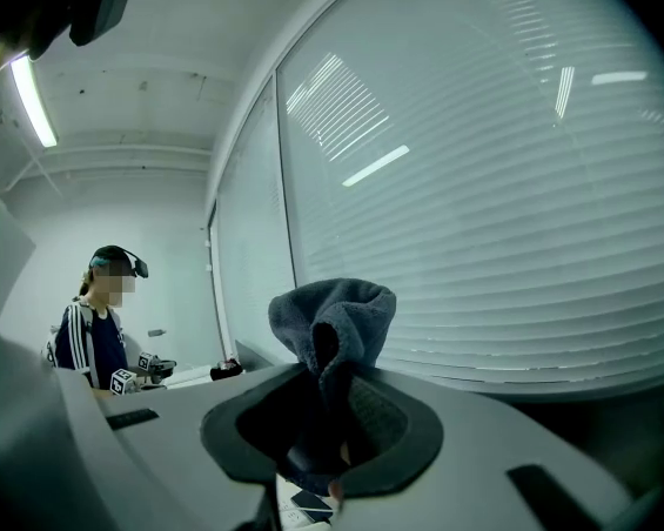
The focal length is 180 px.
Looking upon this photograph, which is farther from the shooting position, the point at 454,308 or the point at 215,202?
the point at 215,202

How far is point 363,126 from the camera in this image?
0.327m

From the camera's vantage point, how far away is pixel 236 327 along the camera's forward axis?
3.661 ft

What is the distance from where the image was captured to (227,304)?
4.293 ft

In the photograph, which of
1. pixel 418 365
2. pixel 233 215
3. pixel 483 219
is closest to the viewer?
pixel 483 219

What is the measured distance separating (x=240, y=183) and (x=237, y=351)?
1108 millimetres

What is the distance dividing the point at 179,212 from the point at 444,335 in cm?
308.4

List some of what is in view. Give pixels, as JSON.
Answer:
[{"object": "cloth", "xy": [332, 324]}]

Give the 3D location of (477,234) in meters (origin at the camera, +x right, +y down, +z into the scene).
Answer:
(0.200, -0.045, 0.205)

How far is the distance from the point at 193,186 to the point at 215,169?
102.6 cm

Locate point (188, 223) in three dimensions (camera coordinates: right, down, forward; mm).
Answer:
(-2028, -622, 2075)

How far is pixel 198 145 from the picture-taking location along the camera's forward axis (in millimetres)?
1962

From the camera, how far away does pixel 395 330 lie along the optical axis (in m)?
0.304

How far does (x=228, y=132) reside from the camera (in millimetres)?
1228

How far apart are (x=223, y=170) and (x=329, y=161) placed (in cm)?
138.5

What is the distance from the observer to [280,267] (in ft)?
1.912

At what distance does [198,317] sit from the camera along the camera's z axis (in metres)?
1.964

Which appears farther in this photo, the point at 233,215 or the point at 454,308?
the point at 233,215
